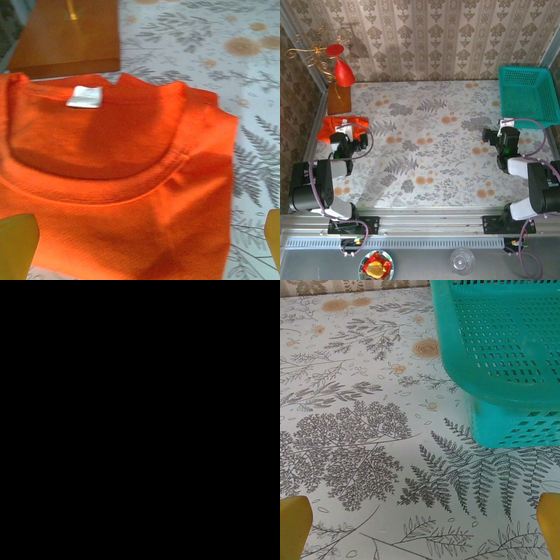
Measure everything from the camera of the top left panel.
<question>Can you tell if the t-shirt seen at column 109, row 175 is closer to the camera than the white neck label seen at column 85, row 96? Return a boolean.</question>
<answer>true</answer>
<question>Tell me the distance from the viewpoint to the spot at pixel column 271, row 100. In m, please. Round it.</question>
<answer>about 0.21 m</answer>
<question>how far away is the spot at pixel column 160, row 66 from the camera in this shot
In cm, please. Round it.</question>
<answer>about 25 cm</answer>
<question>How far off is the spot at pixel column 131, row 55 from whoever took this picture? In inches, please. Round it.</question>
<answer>about 11 in</answer>
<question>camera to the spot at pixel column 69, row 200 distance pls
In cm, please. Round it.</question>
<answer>about 13 cm</answer>
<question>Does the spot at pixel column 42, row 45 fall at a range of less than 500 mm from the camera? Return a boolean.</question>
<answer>true</answer>
